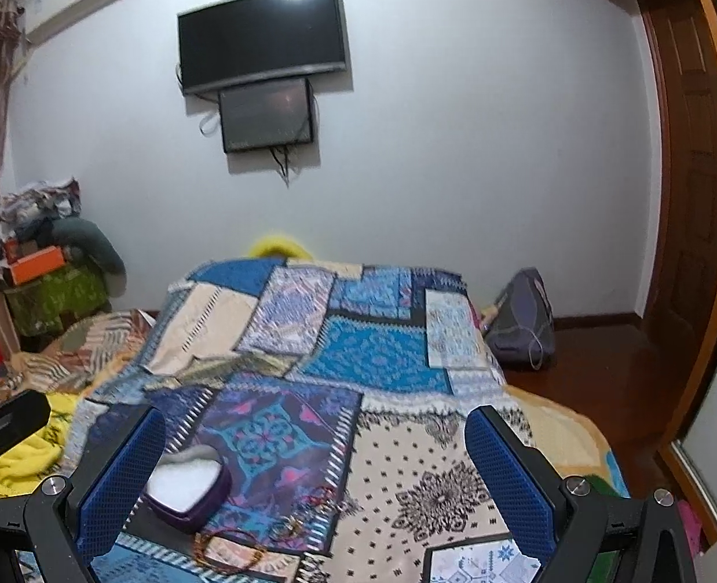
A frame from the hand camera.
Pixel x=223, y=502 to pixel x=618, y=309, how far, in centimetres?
About 226.2 cm, straight-line.
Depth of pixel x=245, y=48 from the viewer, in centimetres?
Pixel x=245, y=48 sits about 122.3 cm away.
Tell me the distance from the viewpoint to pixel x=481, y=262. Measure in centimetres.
Roughly 165.4 cm from the viewpoint.
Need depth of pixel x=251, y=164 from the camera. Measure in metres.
1.485 m or so.
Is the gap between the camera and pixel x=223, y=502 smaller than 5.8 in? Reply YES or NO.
NO
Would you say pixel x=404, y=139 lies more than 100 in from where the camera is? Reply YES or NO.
NO
